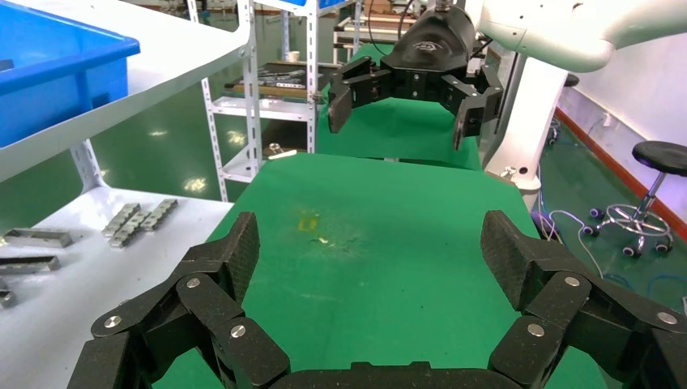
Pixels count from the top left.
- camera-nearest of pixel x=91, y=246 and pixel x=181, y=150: Pixel x=91, y=246.
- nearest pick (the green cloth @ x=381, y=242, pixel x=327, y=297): Pixel x=327, y=297.
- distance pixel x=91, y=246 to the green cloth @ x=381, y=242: 56.9 cm.
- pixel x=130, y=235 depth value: 71.4 cm.
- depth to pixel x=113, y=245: 69.0 cm.
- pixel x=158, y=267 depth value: 65.8 cm.
